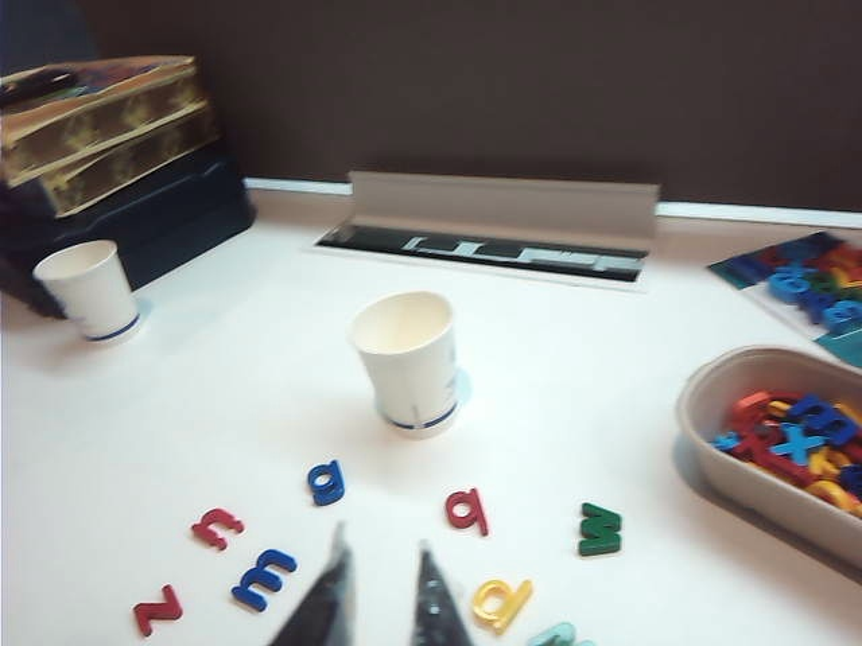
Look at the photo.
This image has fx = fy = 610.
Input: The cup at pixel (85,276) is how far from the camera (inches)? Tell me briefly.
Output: Along the camera's viewing axis, the cup at pixel (85,276) is 21.6 in out.
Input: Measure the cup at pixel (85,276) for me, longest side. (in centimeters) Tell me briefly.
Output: The maximum extent of the cup at pixel (85,276) is roughly 9.8 cm.
